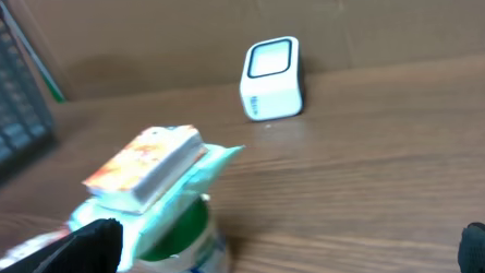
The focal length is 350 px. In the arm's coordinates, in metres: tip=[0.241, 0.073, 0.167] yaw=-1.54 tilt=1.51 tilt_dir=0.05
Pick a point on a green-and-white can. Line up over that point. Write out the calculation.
Green-and-white can: pixel (182, 248)
Going straight down, the gripper lands: below the image
Gap right in the image ≈ -0.117 m
Gap up in the image ≈ 0.117 m
Image right, in the arm's axes = (cos(yaw), sin(yaw)) = (cos(-1.54), sin(-1.54)) = (0.031, -1.000)
Image up, in the arm's axes = (-sin(yaw), cos(yaw)) = (1.000, 0.031)
Move = gap right × image right + gap up × image up = -0.117 × (0.031, -1.000) + 0.117 × (1.000, 0.031) = (0.113, 0.121) m
Goal = tip + move = (0.241, 0.073) + (0.113, 0.121) = (0.354, 0.194) m
Length of the move = √(0.113² + 0.121²) = 0.166 m
Already lined up (within 0.02 m)? 0.166 ≥ 0.02, so no
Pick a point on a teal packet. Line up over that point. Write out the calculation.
Teal packet: pixel (178, 200)
Going straight down, the gripper lands: below the image
Gap right in the image ≈ -0.108 m
Gap up in the image ≈ 0.127 m
Image right, in the arm's axes = (cos(yaw), sin(yaw)) = (cos(-1.54), sin(-1.54)) = (0.031, -1.000)
Image up, in the arm's axes = (-sin(yaw), cos(yaw)) = (1.000, 0.031)
Move = gap right × image right + gap up × image up = -0.108 × (0.031, -1.000) + 0.127 × (1.000, 0.031) = (0.124, 0.112) m
Goal = tip + move = (0.241, 0.073) + (0.124, 0.112) = (0.365, 0.185) m
Length of the move = √(0.124² + 0.112²) = 0.167 m
Already lined up (within 0.02 m)? 0.167 ≥ 0.02, so no
